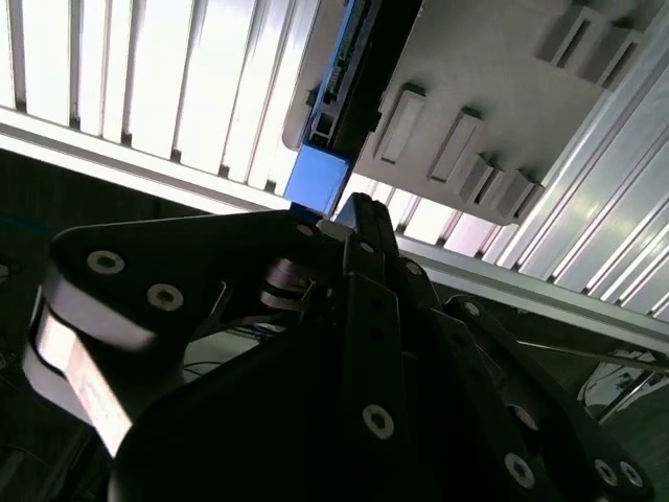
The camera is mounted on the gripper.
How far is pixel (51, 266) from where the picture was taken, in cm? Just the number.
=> 7.0
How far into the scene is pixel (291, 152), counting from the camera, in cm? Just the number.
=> 33.2
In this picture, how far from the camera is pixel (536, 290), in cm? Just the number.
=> 40.0
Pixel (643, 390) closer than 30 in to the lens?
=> Nope
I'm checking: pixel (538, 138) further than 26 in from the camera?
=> Nope
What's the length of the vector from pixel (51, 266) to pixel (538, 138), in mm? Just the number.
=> 330
